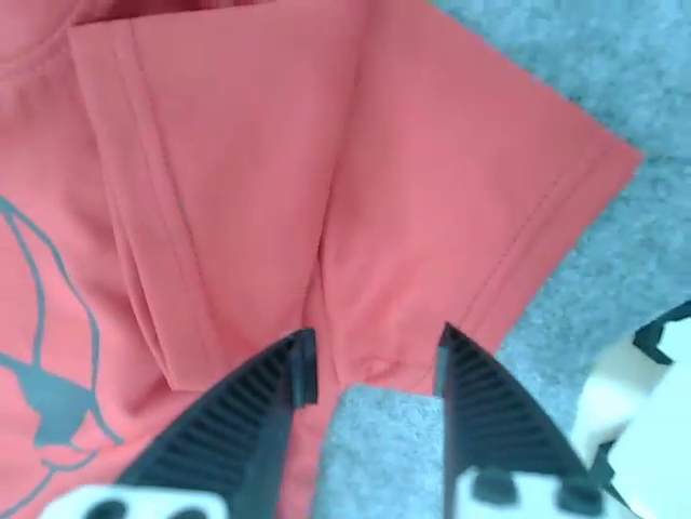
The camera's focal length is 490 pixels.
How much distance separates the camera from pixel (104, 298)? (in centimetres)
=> about 17.1 cm
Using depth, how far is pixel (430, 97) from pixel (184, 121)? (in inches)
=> about 3.0 in
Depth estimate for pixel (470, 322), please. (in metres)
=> about 0.170 m
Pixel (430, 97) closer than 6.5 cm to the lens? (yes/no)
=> no
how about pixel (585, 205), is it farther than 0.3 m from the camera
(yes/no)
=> no
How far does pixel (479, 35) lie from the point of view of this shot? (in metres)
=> about 0.149 m
